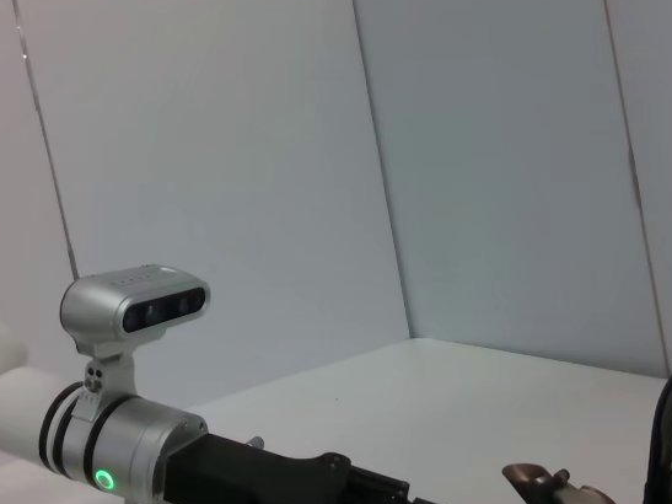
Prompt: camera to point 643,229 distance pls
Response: 65.5 centimetres.

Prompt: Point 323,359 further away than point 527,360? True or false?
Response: True.

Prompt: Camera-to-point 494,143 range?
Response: 78.3 centimetres.

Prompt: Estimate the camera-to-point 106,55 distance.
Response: 79.6 centimetres.

